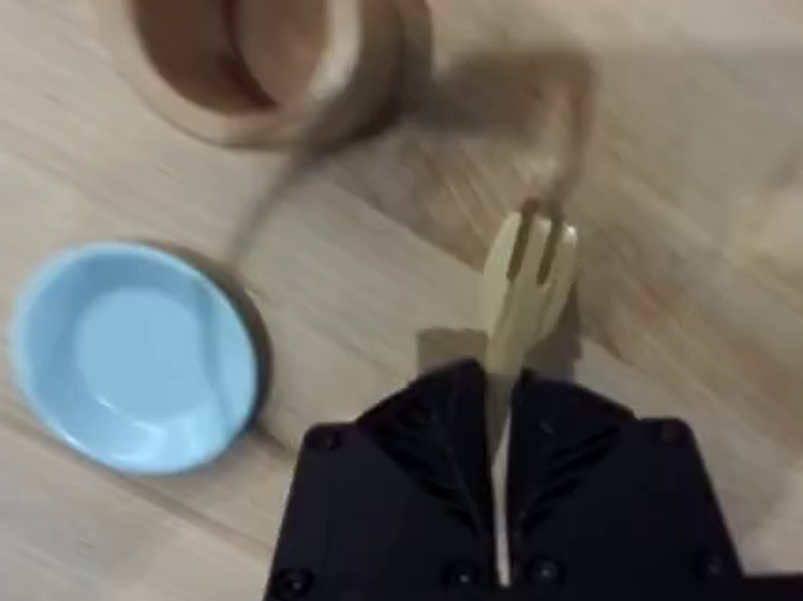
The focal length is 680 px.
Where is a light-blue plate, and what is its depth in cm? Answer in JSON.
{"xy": [133, 351], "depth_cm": 22.7}
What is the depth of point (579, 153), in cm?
21.2
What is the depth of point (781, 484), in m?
0.247
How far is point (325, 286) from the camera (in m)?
0.225
